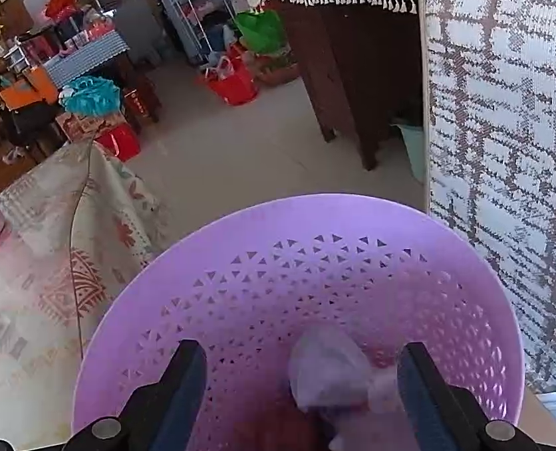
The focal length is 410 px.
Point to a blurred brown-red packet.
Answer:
(284,438)

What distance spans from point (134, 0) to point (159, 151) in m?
2.972

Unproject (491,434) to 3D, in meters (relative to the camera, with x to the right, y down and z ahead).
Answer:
(0.043, 0.043, 0.067)

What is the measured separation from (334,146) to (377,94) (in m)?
0.435

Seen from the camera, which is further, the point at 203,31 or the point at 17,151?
the point at 203,31

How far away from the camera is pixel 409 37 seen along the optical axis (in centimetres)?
131.3

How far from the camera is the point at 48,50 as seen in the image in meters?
2.665

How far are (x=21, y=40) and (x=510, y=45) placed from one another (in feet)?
11.238

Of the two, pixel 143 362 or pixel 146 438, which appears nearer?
pixel 146 438

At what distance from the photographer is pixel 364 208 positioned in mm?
228

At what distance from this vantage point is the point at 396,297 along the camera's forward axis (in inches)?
9.97

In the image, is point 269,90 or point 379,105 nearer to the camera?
point 379,105

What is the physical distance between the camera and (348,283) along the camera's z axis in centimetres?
27.1

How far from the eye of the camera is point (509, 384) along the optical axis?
0.127 m

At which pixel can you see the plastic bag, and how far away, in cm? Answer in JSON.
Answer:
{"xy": [327, 369], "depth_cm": 29.1}

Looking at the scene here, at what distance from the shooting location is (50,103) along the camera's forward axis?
2449mm

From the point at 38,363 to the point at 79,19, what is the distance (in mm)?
3343

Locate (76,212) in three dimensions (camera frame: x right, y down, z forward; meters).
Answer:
(-0.223, -0.016, 0.412)

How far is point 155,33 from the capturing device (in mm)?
4380
